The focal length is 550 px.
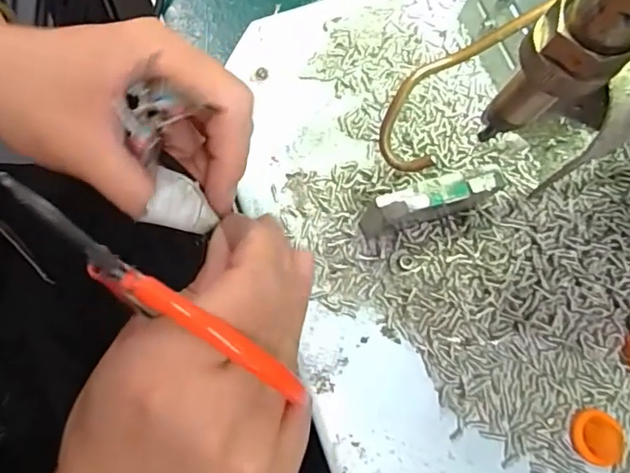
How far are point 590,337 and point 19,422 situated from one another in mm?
294

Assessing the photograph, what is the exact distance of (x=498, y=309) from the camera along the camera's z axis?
24.7 centimetres

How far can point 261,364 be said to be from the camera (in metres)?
0.160

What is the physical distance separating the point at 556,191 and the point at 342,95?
4.11 inches

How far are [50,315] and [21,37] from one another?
21.0 cm

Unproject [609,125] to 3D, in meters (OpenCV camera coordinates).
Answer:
(0.076, -0.029, 0.151)

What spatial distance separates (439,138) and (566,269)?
0.077 meters

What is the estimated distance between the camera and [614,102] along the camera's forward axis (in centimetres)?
14.6

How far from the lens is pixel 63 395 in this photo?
0.327 m

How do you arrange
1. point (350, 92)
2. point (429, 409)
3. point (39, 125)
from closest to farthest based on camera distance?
point (39, 125)
point (429, 409)
point (350, 92)

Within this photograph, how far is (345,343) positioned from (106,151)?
127 mm

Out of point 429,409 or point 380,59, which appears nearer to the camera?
point 429,409

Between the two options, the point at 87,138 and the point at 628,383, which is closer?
the point at 87,138

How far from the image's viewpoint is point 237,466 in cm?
16.4

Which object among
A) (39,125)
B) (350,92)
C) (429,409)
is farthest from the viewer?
(350,92)

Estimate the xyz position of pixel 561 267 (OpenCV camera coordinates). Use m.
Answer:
(0.104, 0.012, 0.250)

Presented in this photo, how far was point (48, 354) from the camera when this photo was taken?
333 millimetres

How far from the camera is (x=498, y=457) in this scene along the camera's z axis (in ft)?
0.779

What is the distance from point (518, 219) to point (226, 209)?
0.133 meters

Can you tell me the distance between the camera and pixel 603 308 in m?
0.251

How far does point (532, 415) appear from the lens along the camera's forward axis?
0.795 feet

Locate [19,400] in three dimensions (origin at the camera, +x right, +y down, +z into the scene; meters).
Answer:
(-0.172, 0.095, 0.311)

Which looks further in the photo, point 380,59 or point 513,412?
point 380,59
